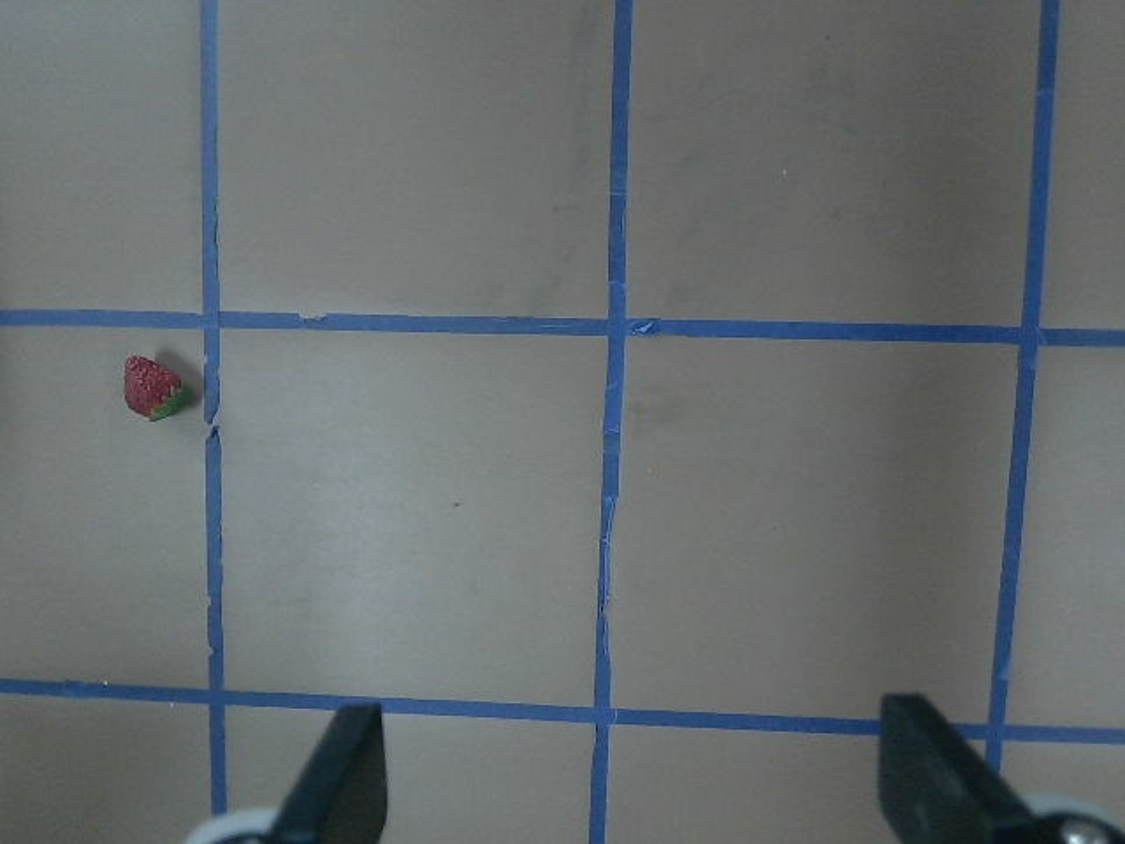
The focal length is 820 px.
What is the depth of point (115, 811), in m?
0.529
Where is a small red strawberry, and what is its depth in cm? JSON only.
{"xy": [153, 387], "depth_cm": 47.1}
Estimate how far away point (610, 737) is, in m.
0.506
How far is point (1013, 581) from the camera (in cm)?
48.3
